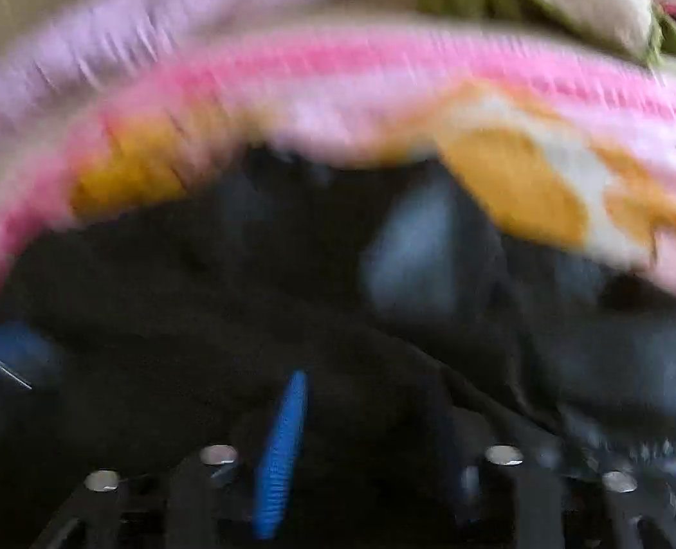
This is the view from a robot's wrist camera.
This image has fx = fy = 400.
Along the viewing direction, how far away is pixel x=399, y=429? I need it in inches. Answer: 5.2
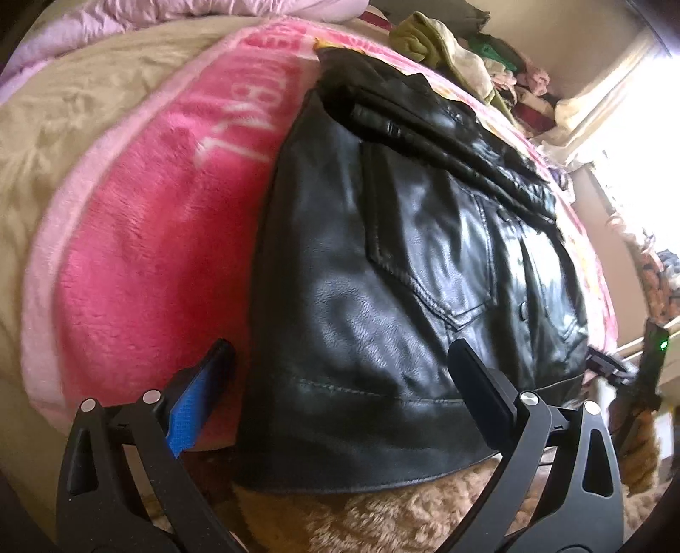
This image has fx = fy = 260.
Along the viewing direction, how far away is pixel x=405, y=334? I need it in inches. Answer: 4.9
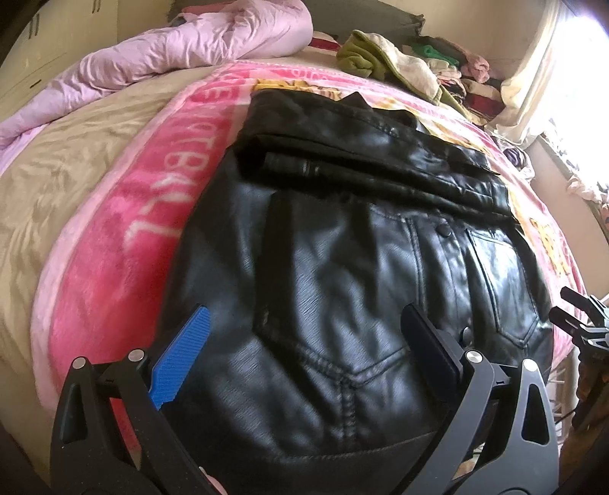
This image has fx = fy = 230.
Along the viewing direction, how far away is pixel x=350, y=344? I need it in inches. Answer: 5.4
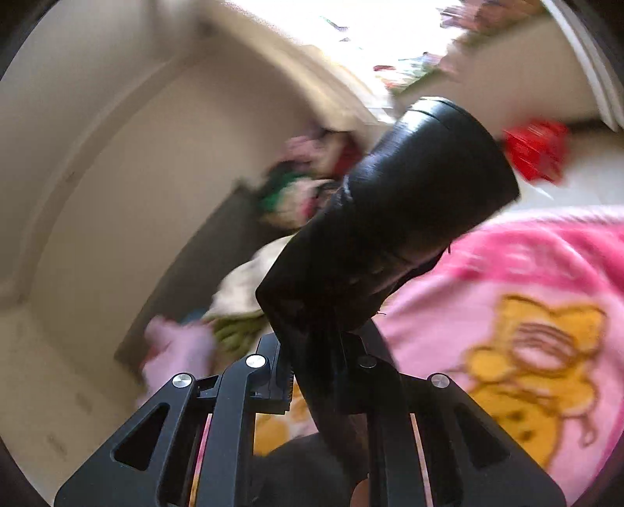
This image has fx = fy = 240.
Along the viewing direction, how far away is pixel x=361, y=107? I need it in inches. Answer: 54.0
